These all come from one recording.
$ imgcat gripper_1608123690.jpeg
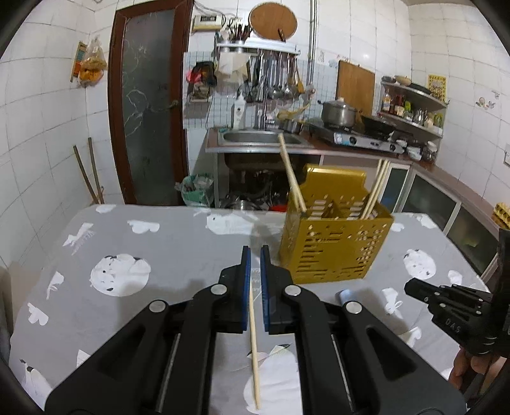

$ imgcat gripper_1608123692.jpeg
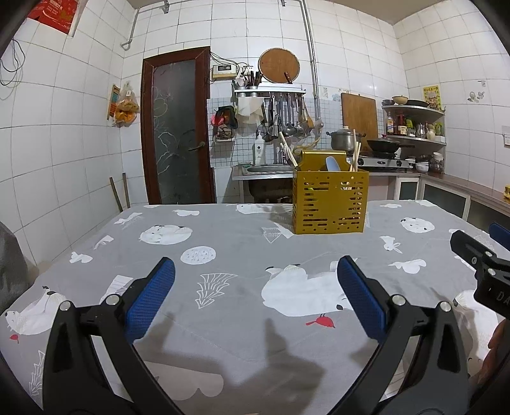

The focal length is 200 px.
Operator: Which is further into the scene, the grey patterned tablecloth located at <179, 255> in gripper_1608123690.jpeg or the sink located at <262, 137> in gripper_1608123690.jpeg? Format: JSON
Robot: {"value": "sink"}
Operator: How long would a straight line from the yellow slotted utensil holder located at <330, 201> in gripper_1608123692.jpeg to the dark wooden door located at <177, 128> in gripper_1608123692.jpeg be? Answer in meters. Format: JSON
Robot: {"value_m": 1.557}
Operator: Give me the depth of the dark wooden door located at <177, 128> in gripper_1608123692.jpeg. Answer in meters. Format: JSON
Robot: {"value_m": 1.522}
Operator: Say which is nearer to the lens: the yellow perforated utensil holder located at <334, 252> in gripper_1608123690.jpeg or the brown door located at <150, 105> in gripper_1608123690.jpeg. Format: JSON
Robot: {"value": "yellow perforated utensil holder"}
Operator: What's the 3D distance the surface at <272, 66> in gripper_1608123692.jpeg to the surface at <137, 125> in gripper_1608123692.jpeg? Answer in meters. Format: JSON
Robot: {"value_m": 1.313}
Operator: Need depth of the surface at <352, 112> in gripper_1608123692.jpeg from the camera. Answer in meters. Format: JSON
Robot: {"value_m": 1.564}
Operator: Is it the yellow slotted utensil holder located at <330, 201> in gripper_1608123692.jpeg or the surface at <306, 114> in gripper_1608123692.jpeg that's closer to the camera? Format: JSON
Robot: {"value": "yellow slotted utensil holder located at <330, 201> in gripper_1608123692.jpeg"}
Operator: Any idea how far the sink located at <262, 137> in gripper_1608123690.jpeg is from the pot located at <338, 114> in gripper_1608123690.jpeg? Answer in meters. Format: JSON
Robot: {"value_m": 0.535}
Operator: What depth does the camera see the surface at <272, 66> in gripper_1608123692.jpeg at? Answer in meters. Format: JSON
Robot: {"value_m": 1.403}
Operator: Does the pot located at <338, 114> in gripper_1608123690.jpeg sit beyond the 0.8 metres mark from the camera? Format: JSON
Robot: {"value": true}
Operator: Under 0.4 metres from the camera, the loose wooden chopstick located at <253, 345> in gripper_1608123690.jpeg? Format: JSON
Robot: {"value": true}
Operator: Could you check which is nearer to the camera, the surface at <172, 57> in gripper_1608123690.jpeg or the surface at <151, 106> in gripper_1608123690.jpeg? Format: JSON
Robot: {"value": "surface at <172, 57> in gripper_1608123690.jpeg"}
